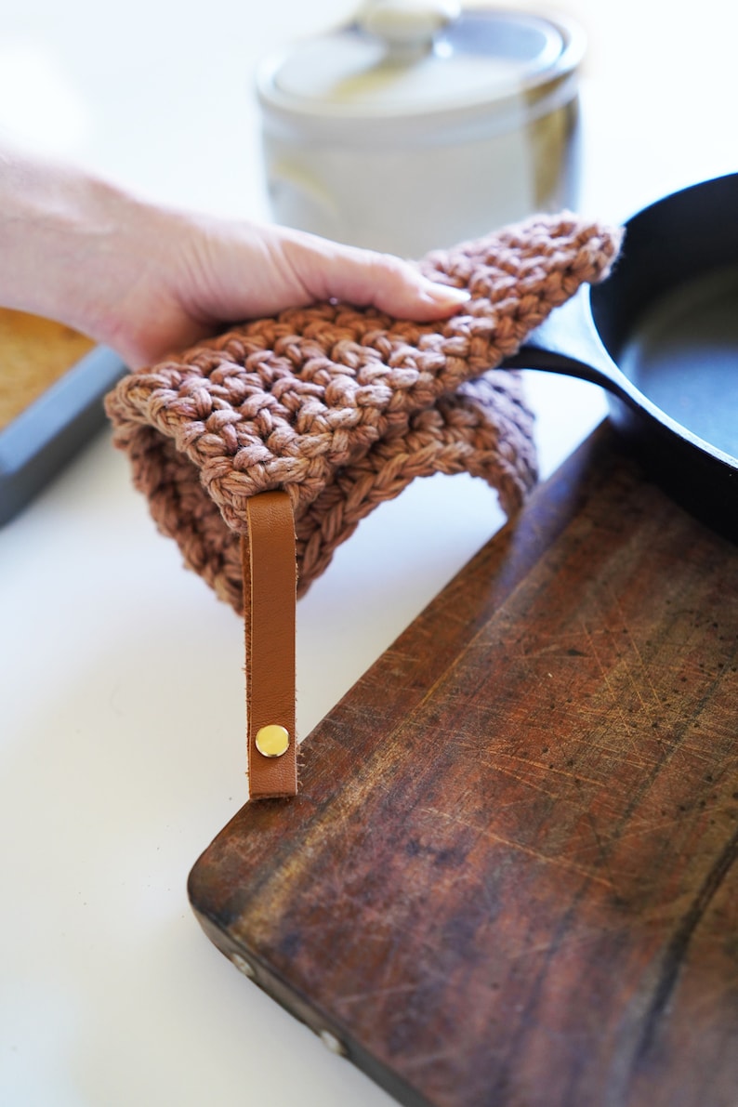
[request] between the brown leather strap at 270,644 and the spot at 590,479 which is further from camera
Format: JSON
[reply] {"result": "spot at 590,479"}
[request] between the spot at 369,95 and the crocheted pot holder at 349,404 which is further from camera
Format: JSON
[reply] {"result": "spot at 369,95"}
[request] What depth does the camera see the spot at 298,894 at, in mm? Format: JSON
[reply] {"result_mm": 355}
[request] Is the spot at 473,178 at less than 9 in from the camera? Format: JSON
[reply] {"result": false}
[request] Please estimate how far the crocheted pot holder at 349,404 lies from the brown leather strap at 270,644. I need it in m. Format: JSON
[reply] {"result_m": 0.078}
